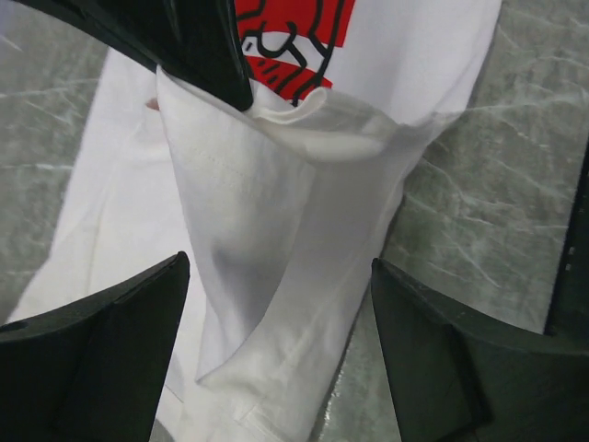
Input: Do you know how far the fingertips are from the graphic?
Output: 0.259 meters
